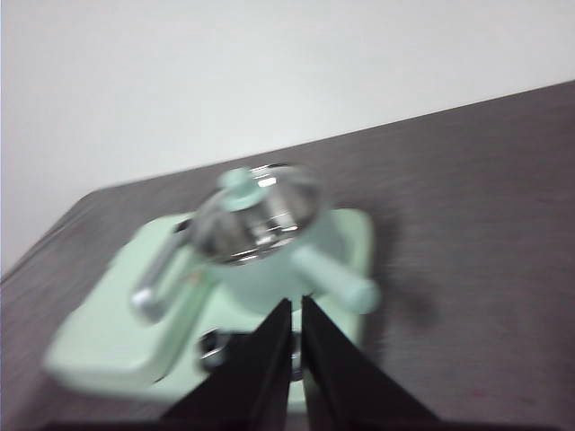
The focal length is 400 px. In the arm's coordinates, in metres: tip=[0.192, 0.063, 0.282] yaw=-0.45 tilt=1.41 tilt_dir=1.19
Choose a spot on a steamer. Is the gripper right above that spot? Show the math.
Steamer: at (270, 243)
Spot straight below the gripper: below the image
Error right in the image ≈ -0.068 m
Error up in the image ≈ 0.208 m
Image right, in the arm's axes = (cos(yaw), sin(yaw)) = (cos(-0.45), sin(-0.45)) = (0.900, -0.435)
Image up, in the arm's axes = (-sin(yaw), cos(yaw)) = (0.435, 0.900)
Move = error right × image right + error up × image up = -0.068 × (0.900, -0.435) + 0.208 × (0.435, 0.900) = (0.029, 0.217) m
New position = tip + move = (0.192, 0.063) + (0.029, 0.217) = (0.221, 0.280) m
Distance to move = √(0.029² + 0.217²) = 0.219 m
Lined up (within 0.02 m)? 0.219 ≥ 0.02, so no
